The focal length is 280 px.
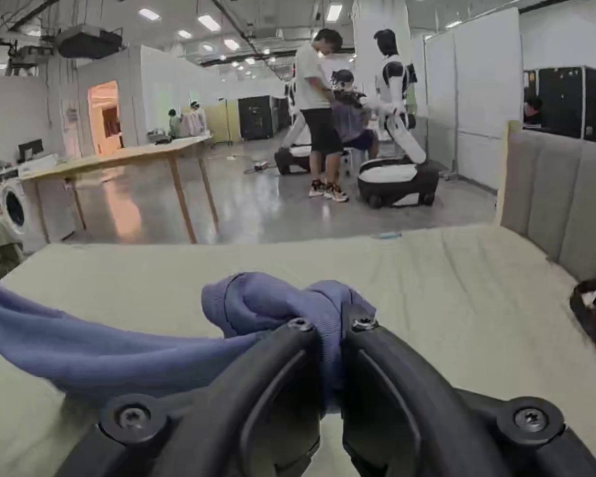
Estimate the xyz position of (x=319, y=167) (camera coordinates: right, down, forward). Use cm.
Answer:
(20.3, -68.2, 259.9)

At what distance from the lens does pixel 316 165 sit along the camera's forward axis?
259.0cm

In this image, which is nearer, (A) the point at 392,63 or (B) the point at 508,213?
(B) the point at 508,213

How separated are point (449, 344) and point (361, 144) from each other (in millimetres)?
2674

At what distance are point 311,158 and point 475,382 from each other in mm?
2459

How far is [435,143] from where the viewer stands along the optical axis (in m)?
3.133

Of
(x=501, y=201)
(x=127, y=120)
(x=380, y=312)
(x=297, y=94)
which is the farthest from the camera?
(x=127, y=120)

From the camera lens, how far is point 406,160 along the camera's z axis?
224.3cm

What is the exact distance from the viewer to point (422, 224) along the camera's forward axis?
190.7 centimetres

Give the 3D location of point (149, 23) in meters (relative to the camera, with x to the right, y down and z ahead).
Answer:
(-4.743, -6.043, 5.757)

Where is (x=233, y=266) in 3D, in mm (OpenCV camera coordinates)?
(-194, 87, 821)

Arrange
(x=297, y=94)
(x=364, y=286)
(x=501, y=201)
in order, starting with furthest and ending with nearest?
(x=297, y=94) → (x=501, y=201) → (x=364, y=286)

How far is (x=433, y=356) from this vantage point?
1.426ft

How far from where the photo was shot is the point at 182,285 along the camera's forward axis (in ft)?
2.412

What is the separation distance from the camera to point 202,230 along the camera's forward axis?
2.308m

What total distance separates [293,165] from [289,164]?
5.75 inches

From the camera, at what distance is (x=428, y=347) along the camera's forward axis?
45.4 centimetres

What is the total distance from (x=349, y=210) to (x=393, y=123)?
0.832 metres

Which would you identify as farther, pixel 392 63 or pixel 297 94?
pixel 297 94

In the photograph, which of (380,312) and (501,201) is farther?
(501,201)

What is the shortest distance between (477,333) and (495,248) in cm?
36.8

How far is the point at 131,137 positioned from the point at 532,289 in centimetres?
779.4

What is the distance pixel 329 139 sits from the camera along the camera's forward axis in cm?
237.0
